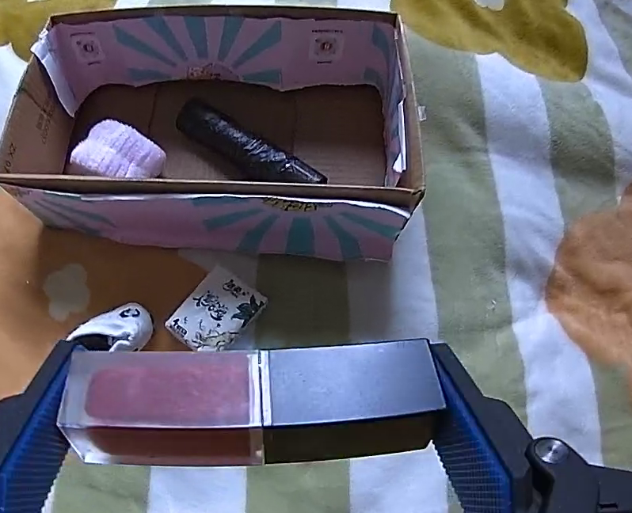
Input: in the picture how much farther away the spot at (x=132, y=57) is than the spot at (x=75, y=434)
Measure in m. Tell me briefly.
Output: 0.219 m farther.
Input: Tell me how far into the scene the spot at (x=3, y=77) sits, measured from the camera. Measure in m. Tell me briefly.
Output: Roughly 0.334 m from the viewpoint.
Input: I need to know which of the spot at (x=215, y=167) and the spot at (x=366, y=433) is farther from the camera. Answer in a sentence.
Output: The spot at (x=215, y=167) is the more distant one.
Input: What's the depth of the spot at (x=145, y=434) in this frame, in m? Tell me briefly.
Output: About 0.093 m.
